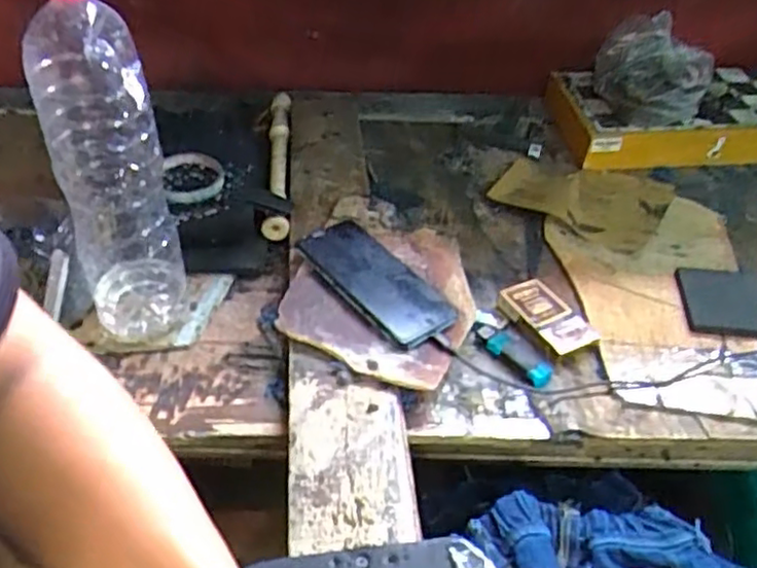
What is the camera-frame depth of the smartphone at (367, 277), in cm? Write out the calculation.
Edge pixels: (316, 231), (437, 334)
Real size across the line of sight ≈ 15.5 cm
Size in pixels = √((437 − 316)² + (334 − 231)²) = 159 px
Focal length ≈ 690 px
Depth = focal length × real size / size in pixels = 690 × 15.5 / 159 = 67.3 cm
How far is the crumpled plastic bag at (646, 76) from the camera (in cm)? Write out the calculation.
Edge pixels: (593, 68), (714, 68)
Real size across the line of sight ≈ 16.1 cm
Size in pixels = 714 − 593 = 121 px
Depth = focal length × real size / size in pixels = 690 × 16.1 / 121 = 91.8 cm
